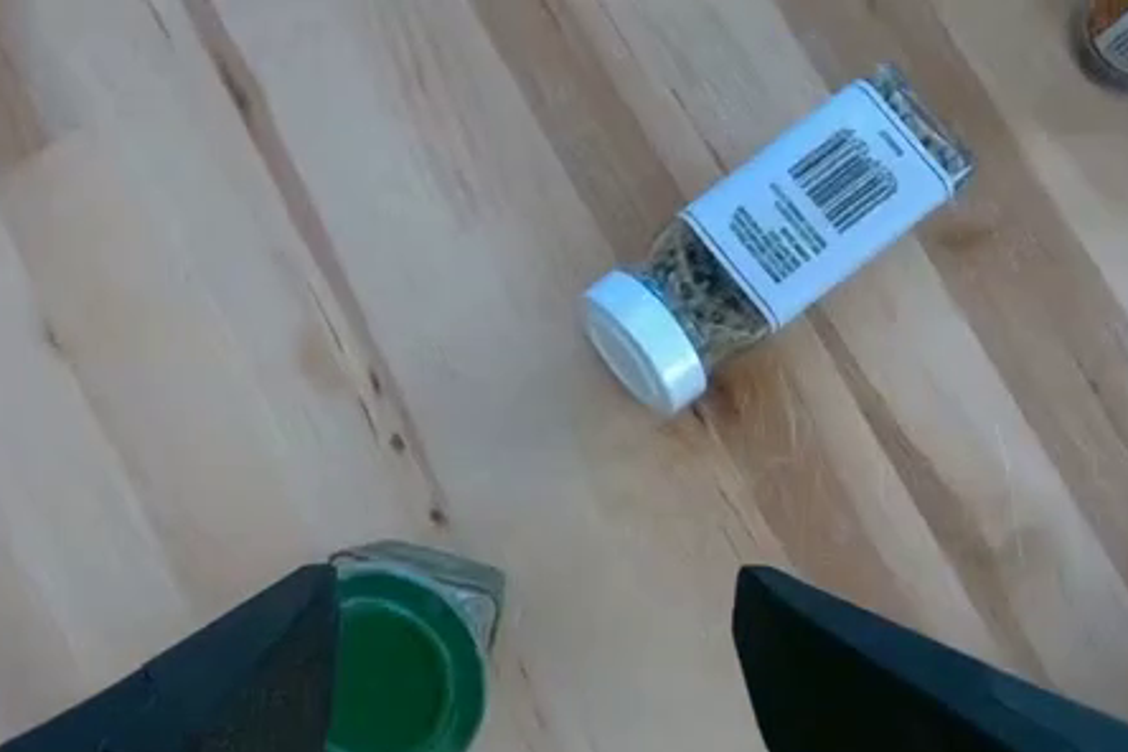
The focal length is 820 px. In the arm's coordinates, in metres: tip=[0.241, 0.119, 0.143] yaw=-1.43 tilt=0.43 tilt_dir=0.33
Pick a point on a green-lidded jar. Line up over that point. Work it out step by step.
Green-lidded jar: pixel (395, 684)
Going straight down, the gripper lands at: (540, 544)
Offset right in the image ~ -0.028 m
Offset up in the image ~ -0.022 m
Image right, in the arm's axes = (cos(yaw), sin(yaw)) = (cos(-1.43), sin(-1.43)) = (0.140, -0.990)
Image up, in the arm's axes = (-sin(yaw), cos(yaw)) = (0.990, 0.140)
Move = offset right * image right + offset up * image up = -0.028 * (0.140, -0.990) + (-0.022) * (0.990, 0.140) = (-0.026, 0.025) m
Goal = tip + move = (0.241, 0.119) + (-0.026, 0.025) = (0.215, 0.144) m
Distance to move = sqrt((-0.026)**2 + 0.025**2) = 0.036 m
Lined up before moving (within 0.02 m)? 0.036 >= 0.02, so no
